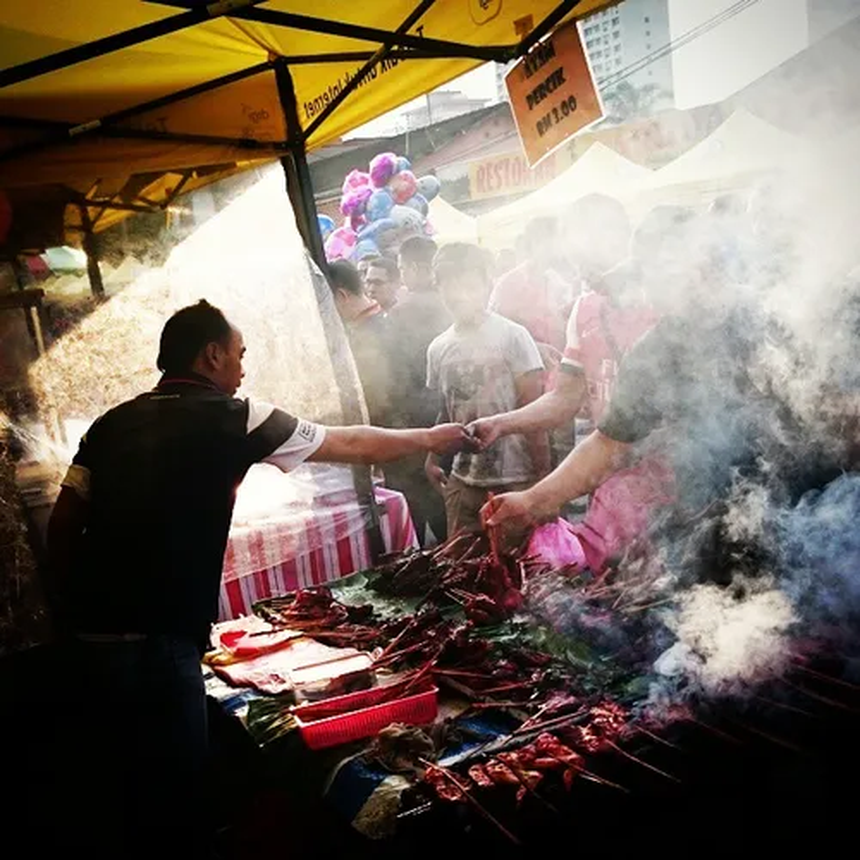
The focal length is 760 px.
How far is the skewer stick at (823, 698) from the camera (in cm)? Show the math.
Edge pixels: (780, 680), (859, 710)
Real size ≈ 25.4 cm
Size in the image = sqrt((859 - 780)^2 + (710 - 680)^2) = 85 px
Depth = focal length * real size / size in the image = 760 * 25.4 / 85 = 227.1 cm
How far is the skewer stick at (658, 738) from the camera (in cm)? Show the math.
Edge pixels: (635, 727), (680, 750)
Real size ≈ 14.7 cm
Size in the image = sqrt((680 - 635)^2 + (750 - 727)^2) = 51 px
Depth = focal length * real size / size in the image = 760 * 14.7 / 51 = 219.1 cm
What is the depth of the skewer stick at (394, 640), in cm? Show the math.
Edge pixels: (375, 658), (417, 621)
Real size ≈ 23.8 cm
Size in the image = sqrt((417 - 375)^2 + (658 - 621)^2) = 56 px
Depth = focal length * real size / size in the image = 760 * 23.8 / 56 = 323.0 cm
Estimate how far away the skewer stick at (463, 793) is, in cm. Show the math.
Edge pixels: (422, 779), (520, 841)
Real size ≈ 30.7 cm
Size in the image = sqrt((520 - 422)^2 + (841 - 779)^2) = 116 px
Depth = focal length * real size / size in the image = 760 * 30.7 / 116 = 201.1 cm
